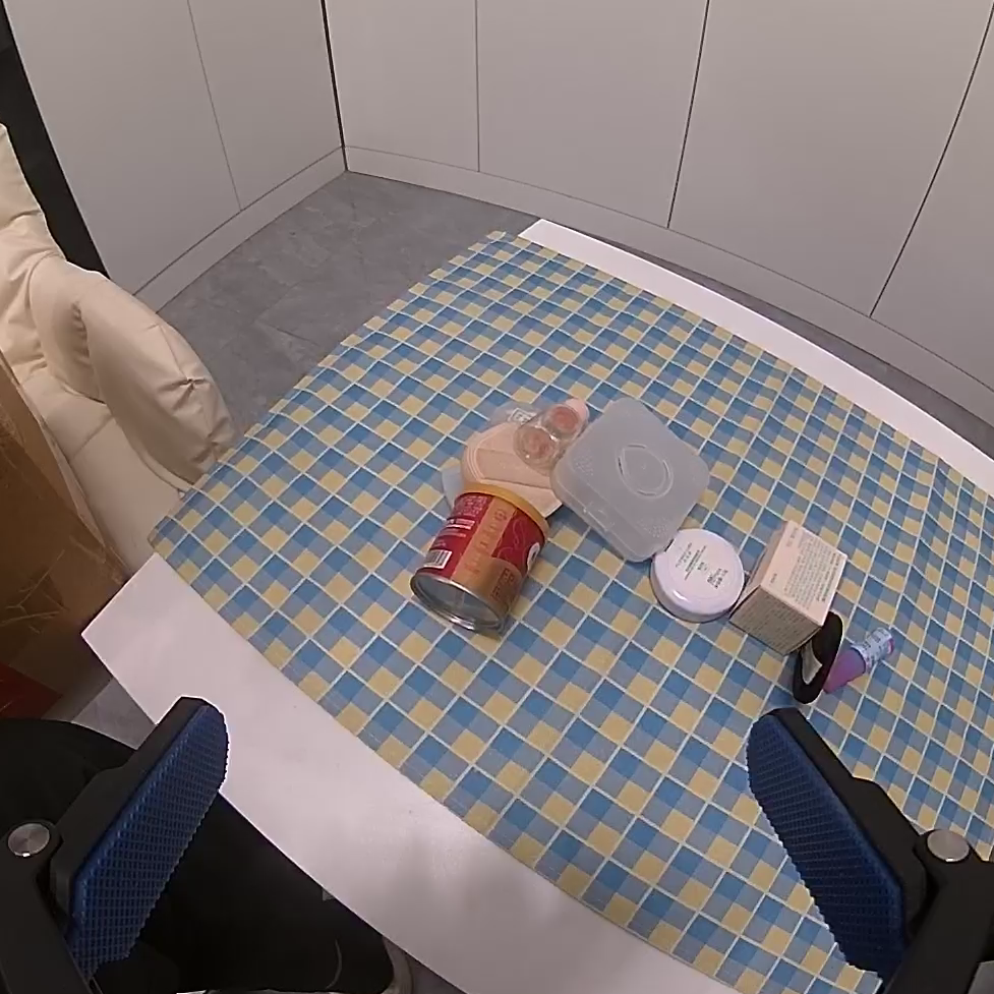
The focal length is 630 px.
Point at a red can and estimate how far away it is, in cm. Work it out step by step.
Pixel: (482, 553)
Endpoints: (437, 535), (524, 578)
Size in the image = sqrt((524 - 437)**2 + (578 - 535)**2) = 97 px
Physical size ~ 5.0 cm
Distance = focal length * physical size / size in the image = 630 * 5.0 / 97 = 32.5 cm
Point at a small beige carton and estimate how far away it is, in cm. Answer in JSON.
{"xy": [787, 595], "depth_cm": 30.6}
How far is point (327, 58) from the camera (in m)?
1.199
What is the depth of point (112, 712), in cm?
81.7
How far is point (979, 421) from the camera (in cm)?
105.1
